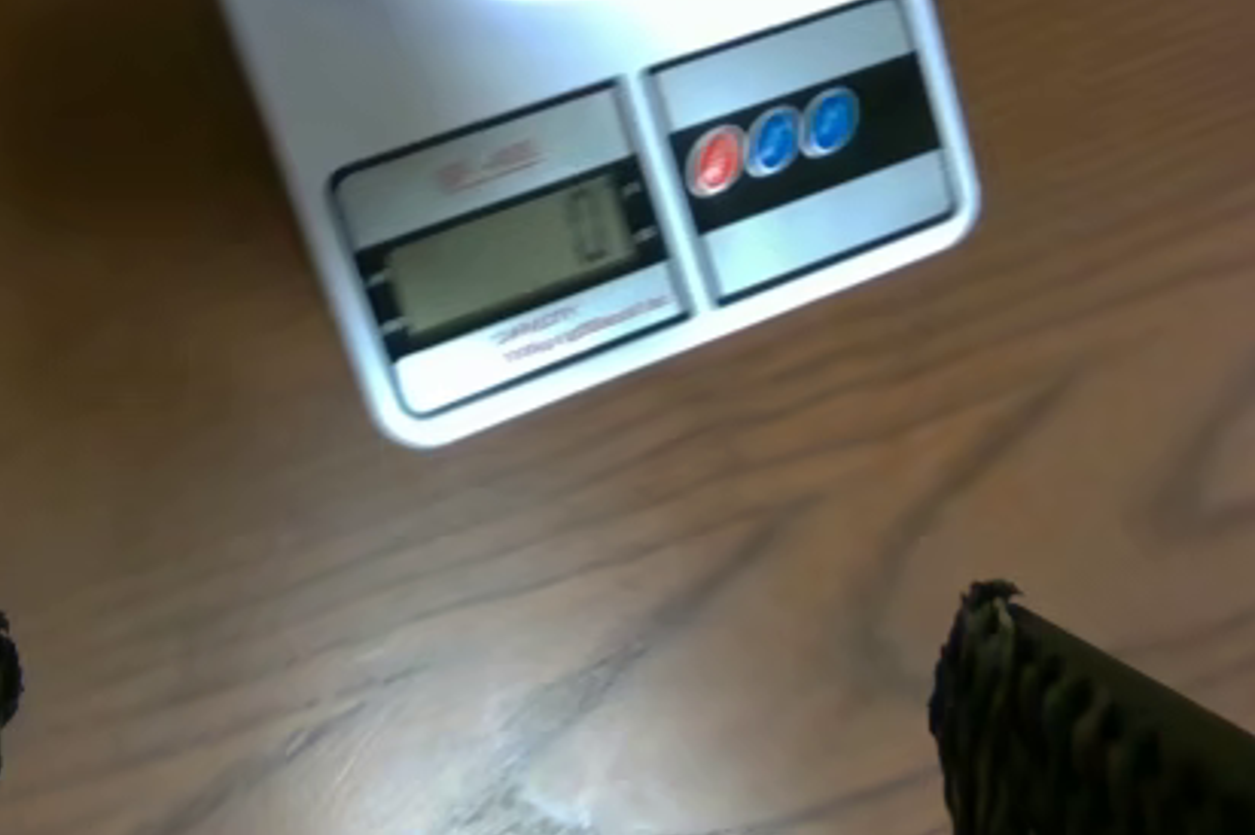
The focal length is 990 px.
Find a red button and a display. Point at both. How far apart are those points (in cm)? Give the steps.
Red button: at (714, 166), depth ≈ 22.0 cm
Display: at (552, 242), depth ≈ 21.3 cm
Gap in the image plane ≈ 4.0 cm
Depth gap = 22.0 - 21.3 = 0.7 cm
Total distance = sqrt(gap in the image plane^2 + depth gap^2) = sqrt(4.0^2 + 0.7^2) = 4.1 cm
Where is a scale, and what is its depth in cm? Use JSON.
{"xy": [607, 89], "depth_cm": 21.4}
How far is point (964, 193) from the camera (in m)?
0.234
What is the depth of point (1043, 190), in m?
0.256
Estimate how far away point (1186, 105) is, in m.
0.265
